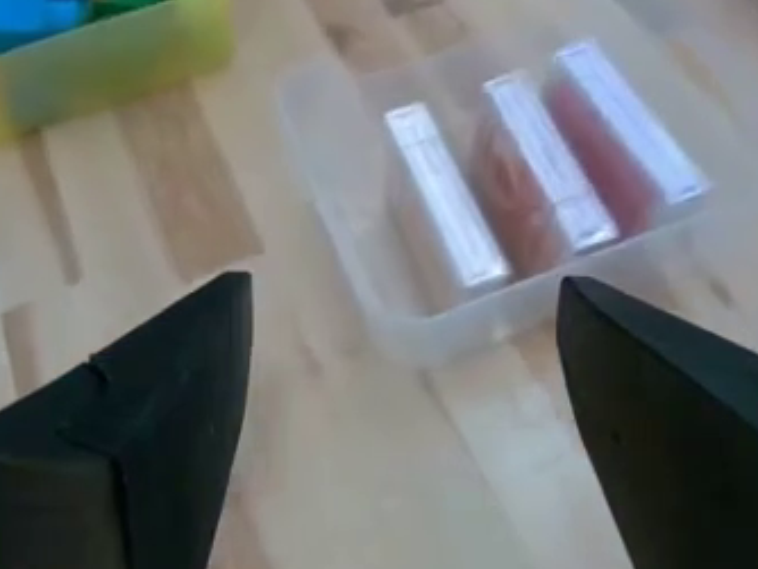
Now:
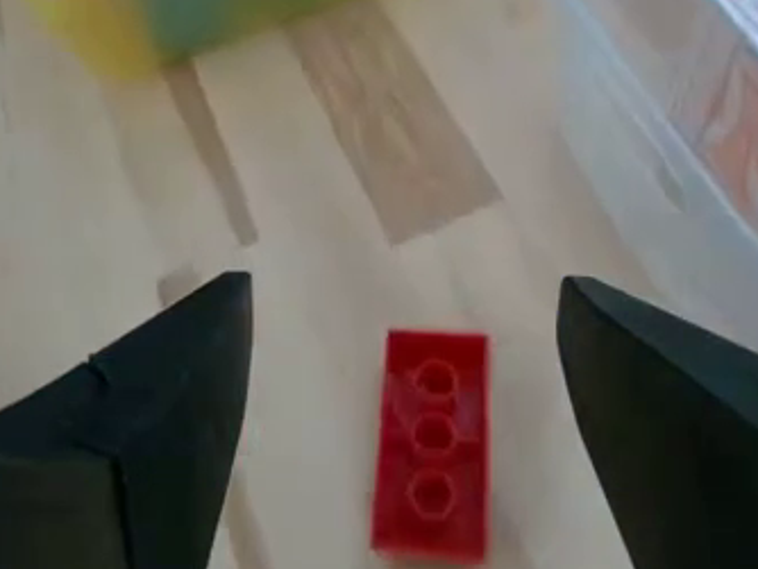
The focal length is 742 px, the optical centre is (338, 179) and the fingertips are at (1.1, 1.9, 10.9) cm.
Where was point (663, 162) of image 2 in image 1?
[336, 241]
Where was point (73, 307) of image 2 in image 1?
out of view
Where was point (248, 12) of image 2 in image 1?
[88, 98]
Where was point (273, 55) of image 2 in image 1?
[105, 132]
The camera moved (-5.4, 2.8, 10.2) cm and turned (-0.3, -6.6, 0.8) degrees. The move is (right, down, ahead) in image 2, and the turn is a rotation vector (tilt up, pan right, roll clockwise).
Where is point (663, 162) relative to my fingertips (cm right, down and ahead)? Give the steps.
Match in image 1: (336, 241)
Lens distortion: small
Corrected for the turn = (336, 241) rotated by (0.3, 6.6, -0.8) degrees = (423, 237)
Shift in x = 423 - 663 = -240 px
Pixels from centre = 423 - 338 = 85 px
Depth = (focal length · move right - pixels from centre · move ahead) / shift = (742 · (-5.4) - 85 · 10.2) / (-240) = (-4006.8 - 867) / (-240) = -4873.8 / (-240) = 20.3 cm
Right of the camera = (x - centre x) · depth / focal length = (663 - 338) · 20.3 / 742 = 8.9 cm
Down from the camera = (y - centre y) · depth / focal length = (162 - 179) · 20.3 / 742 = -0.5 cm
From the fingertips = (right, down, depth) - fingertips = (8.9, -0.5, 20.3) - (1.1, 1.9, 10.9) = (7.8, -2.4, 9.4) cm
Is that point where the fingertips would close? no
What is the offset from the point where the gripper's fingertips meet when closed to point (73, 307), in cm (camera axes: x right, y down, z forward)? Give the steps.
Match in image 1: out of view, so can't triangulate
Estimated depth ≈ 28.1 cm
Right of the camera = (x - centre x) · depth / focal length = (73 - 338) · 28.1 / 742 = -10.0 cm
Down from the camera = (y - centre y) · depth / focal length = (307 - 179) · 28.1 / 742 = 4.8 cm
From the fingertips = (right, down, depth) - fingertips = (-10.0, 4.8, 28.1) - (1.1, 1.9, 10.9) = (-11.1, 2.9, 17.2) cm
Is that point where the fingertips would close? no
